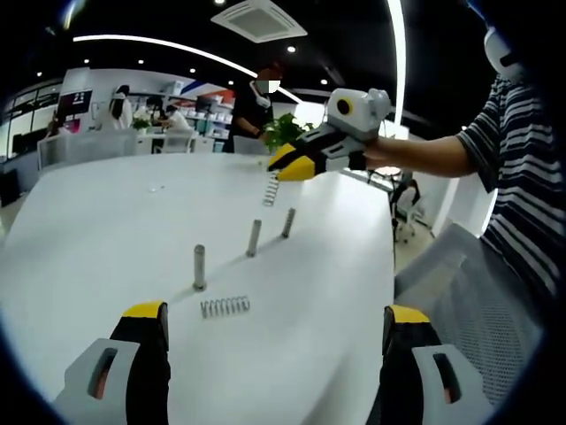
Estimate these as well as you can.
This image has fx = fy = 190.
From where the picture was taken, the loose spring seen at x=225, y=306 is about 183 mm away.
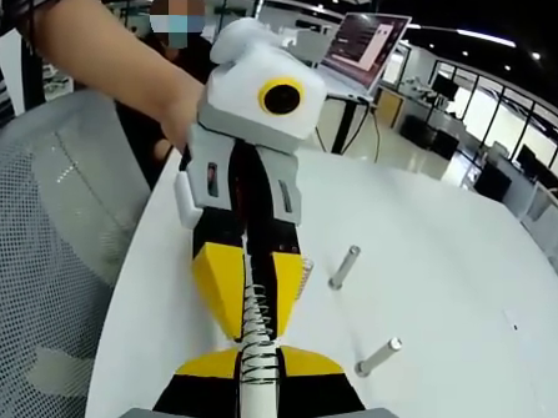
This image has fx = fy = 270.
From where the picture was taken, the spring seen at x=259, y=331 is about 118 mm away.
